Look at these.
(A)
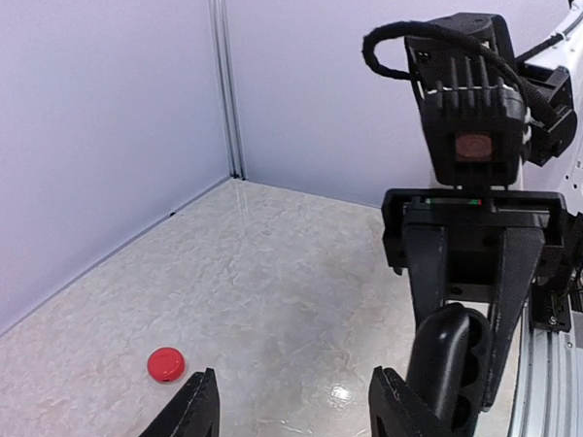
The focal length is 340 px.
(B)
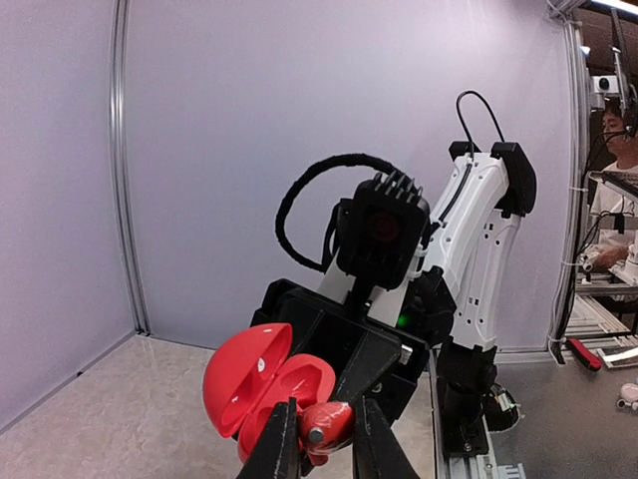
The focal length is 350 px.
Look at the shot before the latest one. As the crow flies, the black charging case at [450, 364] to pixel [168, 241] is 0.63 m.
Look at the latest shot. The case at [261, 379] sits 0.11 m from the camera.
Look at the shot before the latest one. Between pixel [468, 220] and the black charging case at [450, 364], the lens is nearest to the black charging case at [450, 364].
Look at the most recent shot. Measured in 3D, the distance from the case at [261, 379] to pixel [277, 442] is 0.04 m.
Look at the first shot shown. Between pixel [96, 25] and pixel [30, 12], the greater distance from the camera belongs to pixel [96, 25].
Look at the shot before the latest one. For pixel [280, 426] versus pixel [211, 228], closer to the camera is pixel [280, 426].
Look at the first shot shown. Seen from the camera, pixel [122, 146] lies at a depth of 0.63 m.
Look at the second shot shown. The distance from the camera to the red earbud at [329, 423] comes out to 0.08 m.
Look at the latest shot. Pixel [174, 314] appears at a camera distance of 0.85 m.
